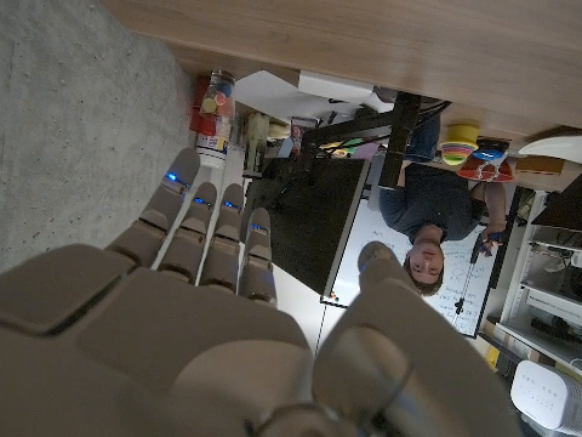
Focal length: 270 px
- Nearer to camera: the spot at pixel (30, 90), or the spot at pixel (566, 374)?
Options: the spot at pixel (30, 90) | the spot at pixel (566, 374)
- the spot at pixel (30, 90)
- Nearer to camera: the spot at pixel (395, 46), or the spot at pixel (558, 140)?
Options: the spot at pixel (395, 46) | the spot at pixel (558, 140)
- the spot at pixel (395, 46)
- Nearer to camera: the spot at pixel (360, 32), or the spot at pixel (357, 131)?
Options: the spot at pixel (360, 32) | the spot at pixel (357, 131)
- the spot at pixel (360, 32)
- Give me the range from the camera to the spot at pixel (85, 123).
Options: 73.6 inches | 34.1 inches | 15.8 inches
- 15.8 inches
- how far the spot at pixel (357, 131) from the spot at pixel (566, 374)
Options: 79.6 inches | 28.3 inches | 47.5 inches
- 79.6 inches
